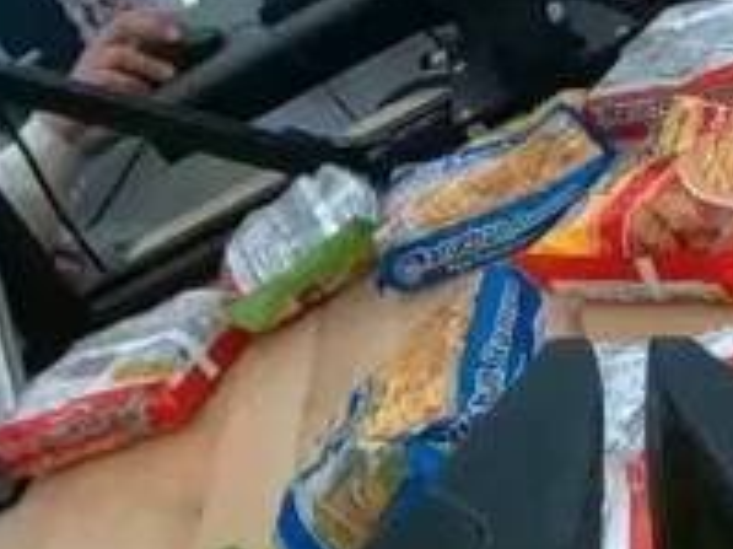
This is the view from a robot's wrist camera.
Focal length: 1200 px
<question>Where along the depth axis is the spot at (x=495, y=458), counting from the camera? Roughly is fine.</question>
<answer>8 centimeters</answer>
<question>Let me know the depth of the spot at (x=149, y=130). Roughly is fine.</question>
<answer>80 centimeters</answer>
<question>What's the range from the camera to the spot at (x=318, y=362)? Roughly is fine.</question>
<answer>60 centimeters</answer>
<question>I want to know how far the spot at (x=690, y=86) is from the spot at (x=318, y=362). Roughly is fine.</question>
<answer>23 centimeters</answer>
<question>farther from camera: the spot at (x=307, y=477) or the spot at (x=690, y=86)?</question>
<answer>the spot at (x=690, y=86)</answer>
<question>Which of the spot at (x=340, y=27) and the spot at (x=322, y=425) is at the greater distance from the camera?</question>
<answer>the spot at (x=340, y=27)</answer>
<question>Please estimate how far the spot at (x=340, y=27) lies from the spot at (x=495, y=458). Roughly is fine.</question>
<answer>95 centimeters</answer>
